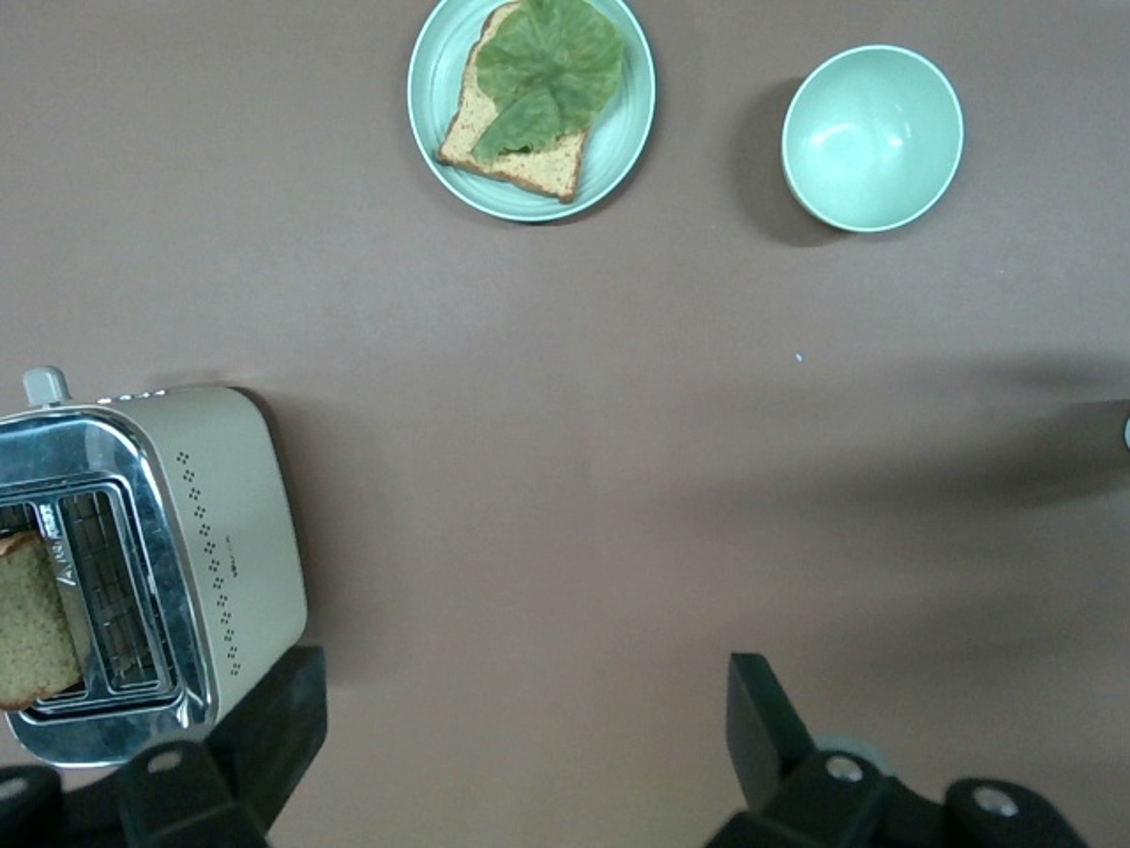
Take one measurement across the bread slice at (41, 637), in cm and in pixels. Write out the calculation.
True span ≈ 11.0 cm
Endpoints: (41, 536), (41, 698)
Apparent span = 698 - 536 = 162 px
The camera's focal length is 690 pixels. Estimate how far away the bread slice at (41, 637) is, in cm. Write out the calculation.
Distance from the camera = focal length × true span / apparent span = 690 × 11.0 / 162 = 46.9 cm
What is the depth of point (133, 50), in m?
0.574
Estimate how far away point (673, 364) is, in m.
0.596
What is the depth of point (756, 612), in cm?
62.4
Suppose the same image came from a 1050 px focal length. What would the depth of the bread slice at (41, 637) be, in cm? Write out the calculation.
Distance from the camera = focal length × true span / apparent span = 1050 × 11.0 / 162 = 71.3 cm
